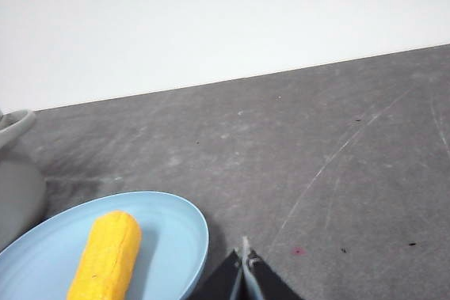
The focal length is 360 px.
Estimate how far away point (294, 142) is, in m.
0.46
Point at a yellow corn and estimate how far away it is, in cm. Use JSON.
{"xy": [96, 296], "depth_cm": 24.7}
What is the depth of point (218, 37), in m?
0.70
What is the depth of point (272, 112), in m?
0.56
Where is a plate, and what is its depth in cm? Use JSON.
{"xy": [28, 277], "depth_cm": 32.2}
